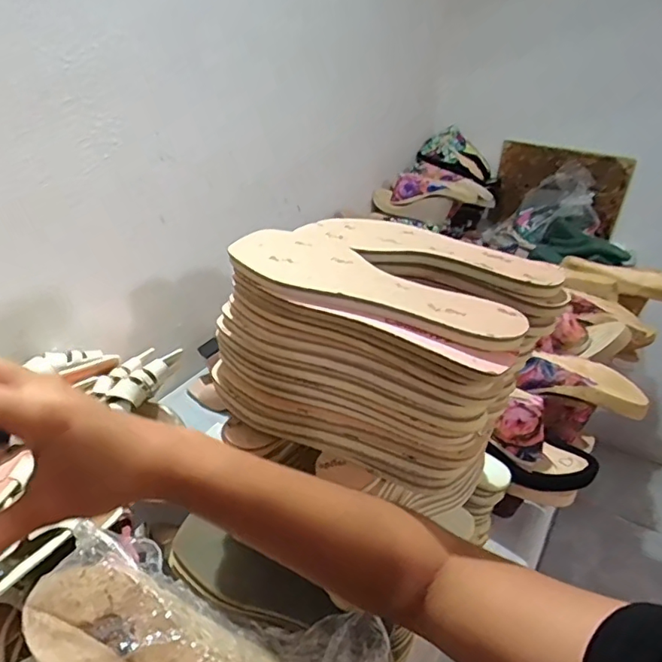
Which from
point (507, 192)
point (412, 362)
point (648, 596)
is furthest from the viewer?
point (507, 192)

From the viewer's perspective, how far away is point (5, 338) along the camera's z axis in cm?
72.1

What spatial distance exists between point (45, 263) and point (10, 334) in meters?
0.109

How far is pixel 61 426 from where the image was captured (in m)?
0.244

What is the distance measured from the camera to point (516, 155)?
1.772 metres

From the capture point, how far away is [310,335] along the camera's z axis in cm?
39.8

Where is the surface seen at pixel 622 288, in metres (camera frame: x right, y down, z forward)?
(0.555, -0.081, 1.000)

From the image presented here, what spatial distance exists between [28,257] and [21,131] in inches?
6.49

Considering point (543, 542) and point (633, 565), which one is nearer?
point (543, 542)

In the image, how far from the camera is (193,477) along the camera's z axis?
11.20 inches

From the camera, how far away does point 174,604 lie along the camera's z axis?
0.406m

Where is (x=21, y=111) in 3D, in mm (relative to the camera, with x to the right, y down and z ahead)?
(-394, -279, 668)

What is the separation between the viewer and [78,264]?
2.584 feet

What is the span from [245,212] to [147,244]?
253mm

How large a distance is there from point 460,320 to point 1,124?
63.8 centimetres

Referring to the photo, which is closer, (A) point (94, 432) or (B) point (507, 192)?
(A) point (94, 432)

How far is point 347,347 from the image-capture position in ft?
1.259

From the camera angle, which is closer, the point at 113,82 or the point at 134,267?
the point at 113,82

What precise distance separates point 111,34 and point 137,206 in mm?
244

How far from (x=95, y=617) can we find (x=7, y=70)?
2.057 feet

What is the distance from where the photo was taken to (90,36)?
70.6 centimetres

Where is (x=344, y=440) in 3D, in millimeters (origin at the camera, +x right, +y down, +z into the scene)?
(11, 86, 412)

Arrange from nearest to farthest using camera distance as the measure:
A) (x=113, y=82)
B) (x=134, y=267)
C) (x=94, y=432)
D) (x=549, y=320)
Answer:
(x=94, y=432) → (x=549, y=320) → (x=113, y=82) → (x=134, y=267)
